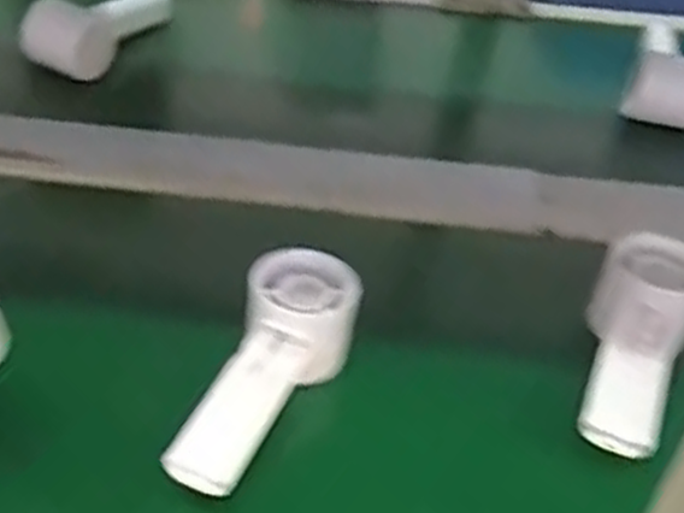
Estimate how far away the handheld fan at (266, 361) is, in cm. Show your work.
Opposite edges: (327, 253), (212, 496)
Actual size: about 14.1 cm
Size in the image = sqrt((327 - 212)^2 + (496 - 253)^2) = 269 px
Focal length: about 960 px
Depth = focal length * actual size / size in the image = 960 * 14.1 / 269 = 50.3 cm
